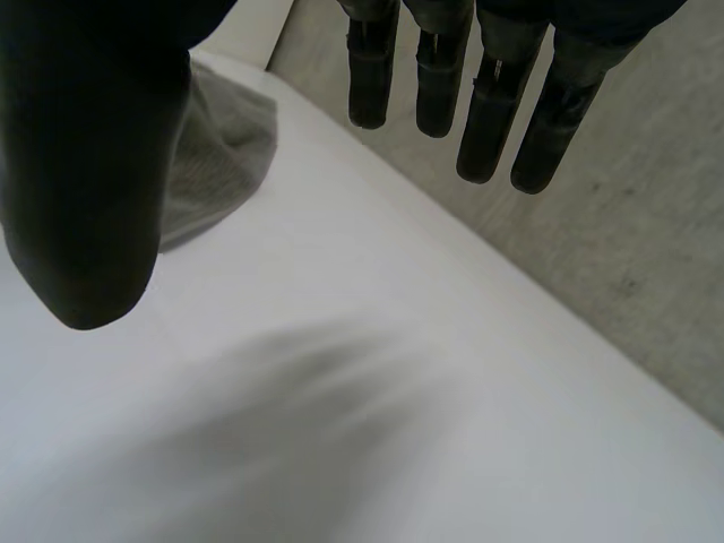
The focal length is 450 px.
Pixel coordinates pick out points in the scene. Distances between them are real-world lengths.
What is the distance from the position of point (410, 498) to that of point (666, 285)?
492 millimetres

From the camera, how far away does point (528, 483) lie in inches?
10.44

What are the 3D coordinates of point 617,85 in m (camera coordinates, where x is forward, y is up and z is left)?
(0.560, 0.231, -0.328)

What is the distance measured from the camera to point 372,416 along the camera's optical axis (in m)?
0.247

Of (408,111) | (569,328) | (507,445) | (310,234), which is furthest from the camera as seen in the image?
(408,111)

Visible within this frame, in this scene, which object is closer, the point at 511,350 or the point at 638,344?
the point at 511,350

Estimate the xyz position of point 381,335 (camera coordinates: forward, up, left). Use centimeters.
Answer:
(31.5, -4.8, -1.7)

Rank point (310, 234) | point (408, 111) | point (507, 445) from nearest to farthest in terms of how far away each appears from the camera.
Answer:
point (507, 445) < point (310, 234) < point (408, 111)

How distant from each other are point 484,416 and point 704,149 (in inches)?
17.72

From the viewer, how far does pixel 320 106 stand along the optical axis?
0.852m

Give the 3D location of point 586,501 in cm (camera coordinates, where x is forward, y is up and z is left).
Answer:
(27.9, -14.8, -14.4)

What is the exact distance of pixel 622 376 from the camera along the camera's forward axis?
0.509m

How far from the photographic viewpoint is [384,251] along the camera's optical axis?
1.448 ft

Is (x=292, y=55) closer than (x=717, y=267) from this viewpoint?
No

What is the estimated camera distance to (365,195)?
0.560m

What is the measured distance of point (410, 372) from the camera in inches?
11.69

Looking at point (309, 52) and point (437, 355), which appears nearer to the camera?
point (437, 355)

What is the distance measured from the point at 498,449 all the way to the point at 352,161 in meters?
0.482

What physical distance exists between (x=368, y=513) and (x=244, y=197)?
0.277 metres

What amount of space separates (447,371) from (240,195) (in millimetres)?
225

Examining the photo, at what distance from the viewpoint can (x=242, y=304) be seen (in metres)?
0.269

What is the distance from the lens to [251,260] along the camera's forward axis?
311 mm

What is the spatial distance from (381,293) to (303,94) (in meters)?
0.638
